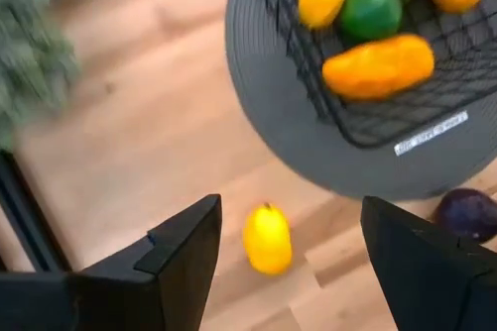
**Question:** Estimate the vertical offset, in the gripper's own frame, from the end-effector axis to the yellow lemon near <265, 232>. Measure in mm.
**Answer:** 117 mm down

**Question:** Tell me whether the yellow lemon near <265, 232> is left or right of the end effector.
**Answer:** left

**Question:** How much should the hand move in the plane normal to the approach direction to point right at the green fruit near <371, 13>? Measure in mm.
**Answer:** 88 mm right, 79 mm up

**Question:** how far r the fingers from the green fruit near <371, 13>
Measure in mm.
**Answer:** approx. 271 mm

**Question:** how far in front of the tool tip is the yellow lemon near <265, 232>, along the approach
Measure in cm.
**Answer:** approx. 16.5 cm

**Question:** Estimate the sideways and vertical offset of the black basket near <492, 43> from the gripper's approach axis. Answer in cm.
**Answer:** 24.9 cm right, 5.2 cm up

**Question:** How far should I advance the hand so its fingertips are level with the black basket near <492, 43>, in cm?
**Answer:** approx. 29.7 cm

